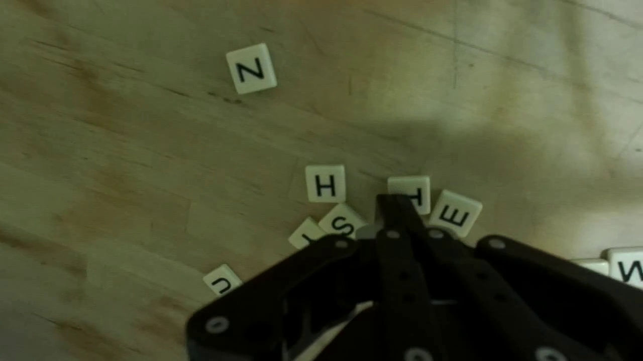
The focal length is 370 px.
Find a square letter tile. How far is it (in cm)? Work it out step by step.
Position in the image: (248, 59)
Edge pixels: (245, 48), (257, 91)
Size in pixels = √((257 − 245)² + (91 − 48)²) = 45 px
Actual size ≈ 1.9 cm
Distance = focal length × actual size / size in pixels = 370 × 1.9 / 45 = 15.6 cm
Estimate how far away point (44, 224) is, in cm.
23.6
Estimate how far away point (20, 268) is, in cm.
25.9
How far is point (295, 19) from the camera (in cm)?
15.4
